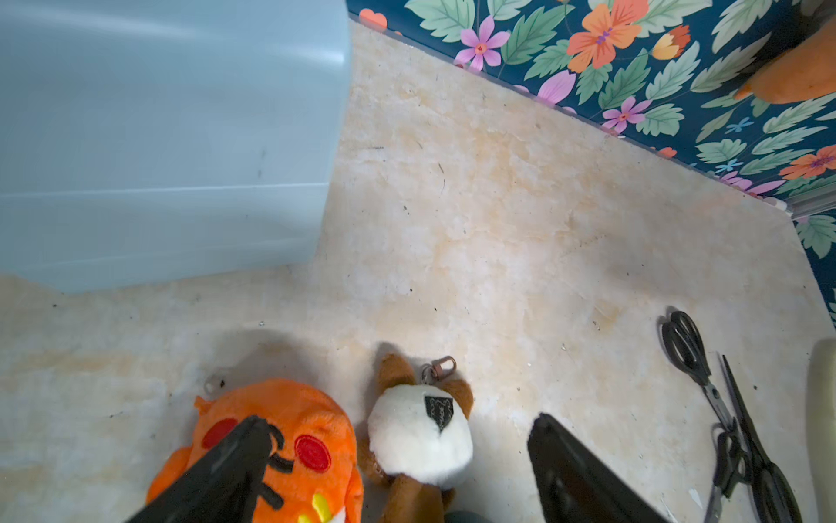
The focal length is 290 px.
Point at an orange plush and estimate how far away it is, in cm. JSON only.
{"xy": [311, 474], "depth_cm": 13.4}
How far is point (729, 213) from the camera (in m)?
0.485
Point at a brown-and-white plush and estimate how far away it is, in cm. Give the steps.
Pixel: (416, 449)
Endpoints: (368, 433), (471, 460)
Size in pixels = √((471 − 368)² + (460 − 433)²) = 106 px
Actual size ≈ 6.7 cm
Depth = focal length × actual size ÷ size in pixels = 290 × 6.7 ÷ 106 = 18.3 cm
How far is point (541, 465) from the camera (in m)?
0.086
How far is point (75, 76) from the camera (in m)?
0.061
